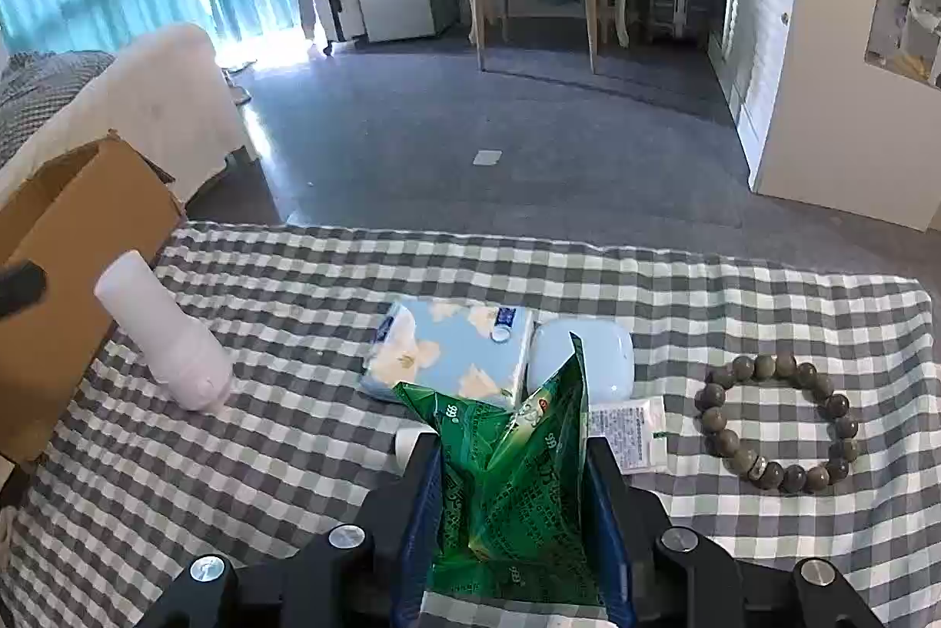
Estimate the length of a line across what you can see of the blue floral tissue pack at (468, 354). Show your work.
Actual size ≈ 7.4 cm
Endpoints: (371, 346), (526, 359)
Apparent size = √((526 - 371)² + (359 - 346)²) = 156 px
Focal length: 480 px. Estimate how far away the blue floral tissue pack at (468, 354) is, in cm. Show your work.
Distance = focal length × actual size / apparent size = 480 × 7.4 / 156 = 22.8 cm
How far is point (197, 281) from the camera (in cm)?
30.0
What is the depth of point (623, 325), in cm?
24.0
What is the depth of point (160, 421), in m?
0.227
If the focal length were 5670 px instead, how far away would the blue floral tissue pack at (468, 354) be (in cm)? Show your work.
Distance = focal length × actual size / apparent size = 5670 × 7.4 / 156 = 269.0 cm
